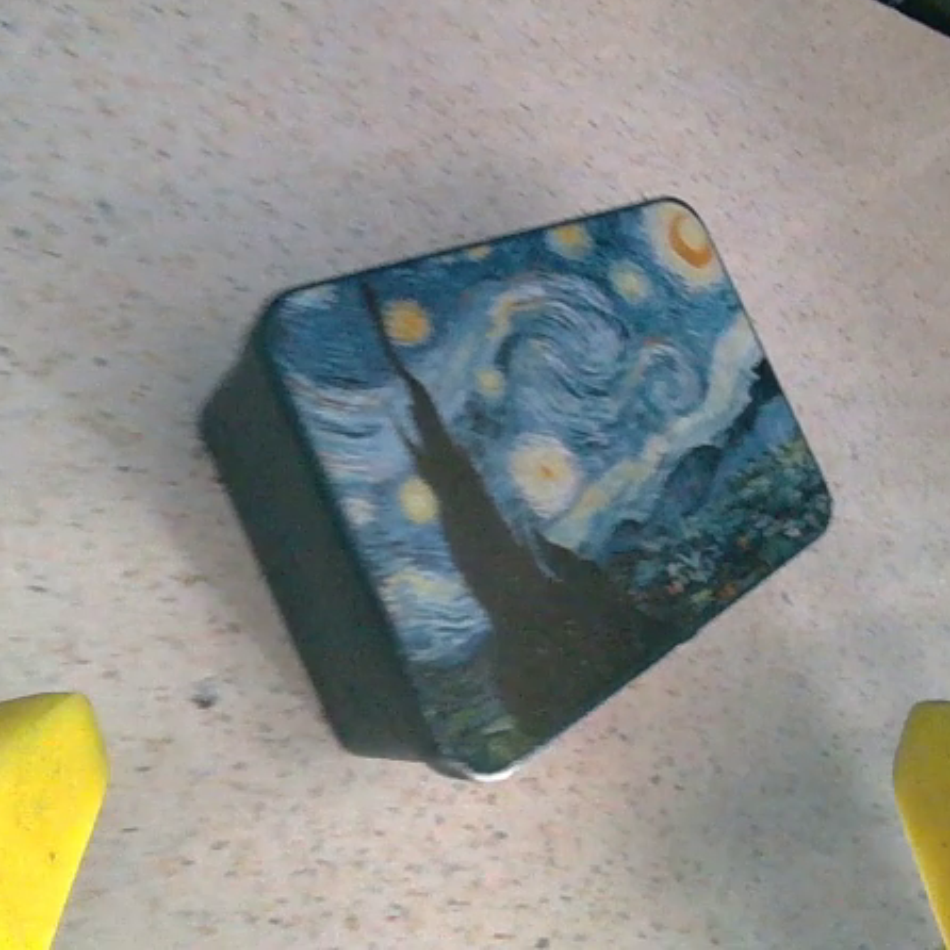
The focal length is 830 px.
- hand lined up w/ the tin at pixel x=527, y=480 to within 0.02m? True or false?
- False.
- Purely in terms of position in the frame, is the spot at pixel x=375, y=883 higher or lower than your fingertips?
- Lower.
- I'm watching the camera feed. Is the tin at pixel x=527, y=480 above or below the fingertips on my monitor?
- Above.
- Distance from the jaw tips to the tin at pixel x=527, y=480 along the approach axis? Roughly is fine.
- 5in.
